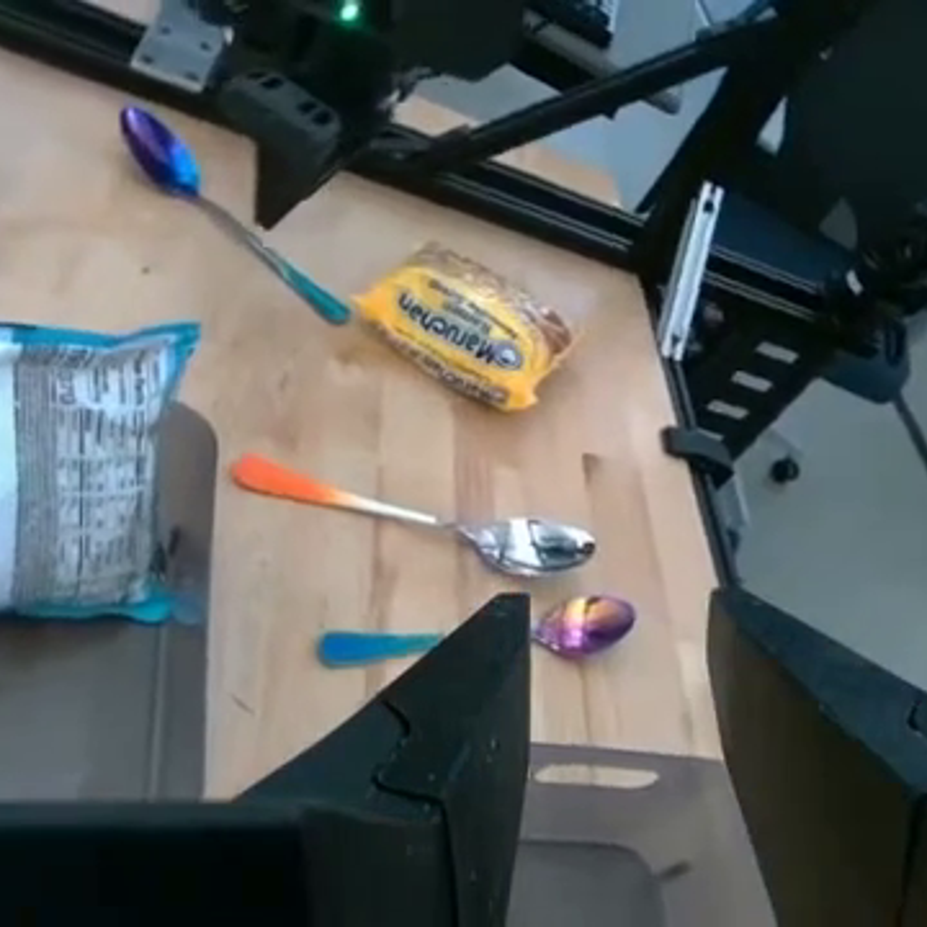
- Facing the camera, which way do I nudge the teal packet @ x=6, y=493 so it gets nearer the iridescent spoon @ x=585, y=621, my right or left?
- Left
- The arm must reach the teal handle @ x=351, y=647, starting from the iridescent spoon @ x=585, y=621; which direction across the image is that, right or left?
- Left
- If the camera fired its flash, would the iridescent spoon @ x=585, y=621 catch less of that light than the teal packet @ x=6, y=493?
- Yes
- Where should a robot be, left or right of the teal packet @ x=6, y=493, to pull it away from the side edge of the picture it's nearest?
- Right
